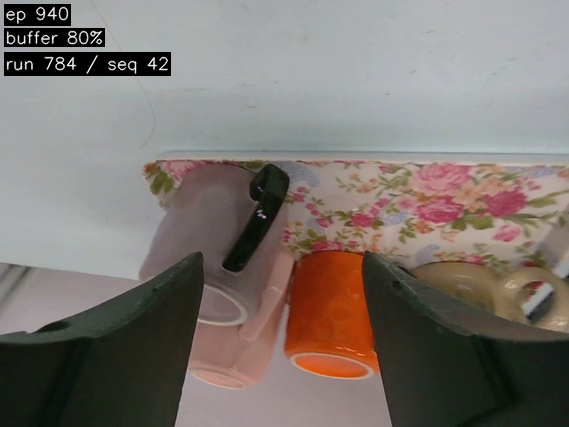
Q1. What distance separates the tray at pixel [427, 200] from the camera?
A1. About 236 millimeters from the camera.

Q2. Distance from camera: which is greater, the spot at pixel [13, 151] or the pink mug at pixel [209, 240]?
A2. The spot at pixel [13, 151] is further.

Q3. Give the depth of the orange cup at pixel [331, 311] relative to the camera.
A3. 274 millimeters, roughly.

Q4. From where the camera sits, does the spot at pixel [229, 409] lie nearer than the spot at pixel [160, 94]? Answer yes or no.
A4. No.

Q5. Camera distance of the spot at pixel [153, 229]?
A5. Close to 341 millimeters.

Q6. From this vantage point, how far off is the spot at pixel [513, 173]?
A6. 206 millimeters from the camera.

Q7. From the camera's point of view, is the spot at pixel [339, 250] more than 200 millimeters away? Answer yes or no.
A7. Yes.

